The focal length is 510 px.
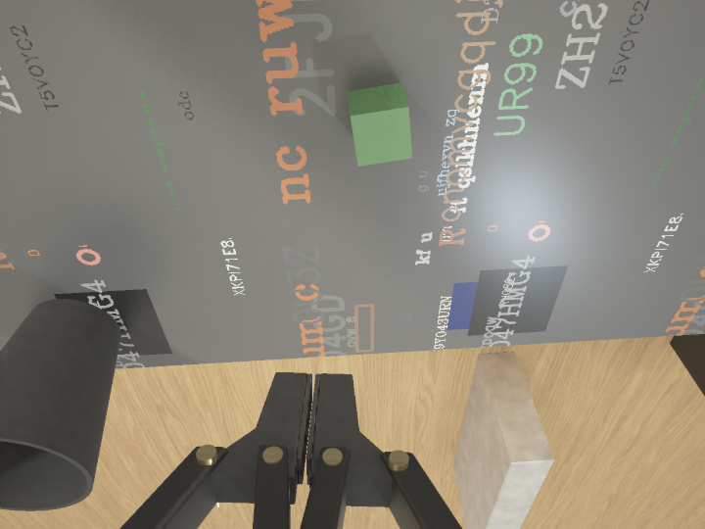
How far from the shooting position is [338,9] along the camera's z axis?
234 millimetres

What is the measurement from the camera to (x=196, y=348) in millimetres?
387

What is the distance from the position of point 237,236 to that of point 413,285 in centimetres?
12.4

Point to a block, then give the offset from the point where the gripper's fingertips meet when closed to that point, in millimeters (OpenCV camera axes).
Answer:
[380, 124], offset (24, -101, 97)

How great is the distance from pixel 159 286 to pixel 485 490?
177.1 centimetres

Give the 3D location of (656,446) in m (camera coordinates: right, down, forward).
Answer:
(1.396, 0.834, 2.352)

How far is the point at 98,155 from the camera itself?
275 mm

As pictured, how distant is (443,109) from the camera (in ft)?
0.883

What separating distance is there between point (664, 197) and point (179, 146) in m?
0.290

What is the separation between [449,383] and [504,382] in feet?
0.844

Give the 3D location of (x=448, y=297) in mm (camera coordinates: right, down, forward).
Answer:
(69, 23, 365)

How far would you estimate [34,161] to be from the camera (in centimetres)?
27.5

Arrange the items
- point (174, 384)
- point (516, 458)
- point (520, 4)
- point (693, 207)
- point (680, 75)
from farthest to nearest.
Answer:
point (174, 384)
point (516, 458)
point (693, 207)
point (680, 75)
point (520, 4)

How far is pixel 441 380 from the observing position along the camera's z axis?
190.5 centimetres

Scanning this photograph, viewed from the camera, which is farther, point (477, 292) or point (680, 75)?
point (477, 292)

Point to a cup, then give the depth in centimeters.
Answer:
[55,404], 28.4 centimeters

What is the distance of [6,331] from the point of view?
1.189ft

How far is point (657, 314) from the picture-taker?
0.392 metres

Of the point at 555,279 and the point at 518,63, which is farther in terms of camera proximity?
the point at 555,279
